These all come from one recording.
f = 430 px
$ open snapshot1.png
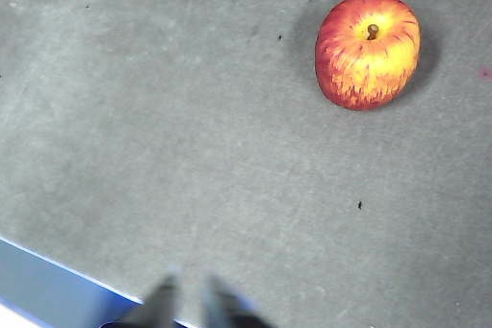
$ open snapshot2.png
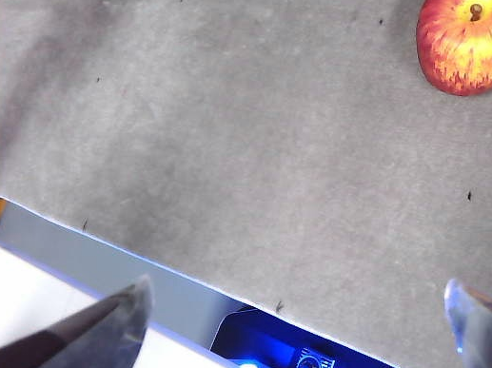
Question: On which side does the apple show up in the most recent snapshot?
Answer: Right.

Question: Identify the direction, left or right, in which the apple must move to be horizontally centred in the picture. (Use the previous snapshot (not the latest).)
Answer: Left.

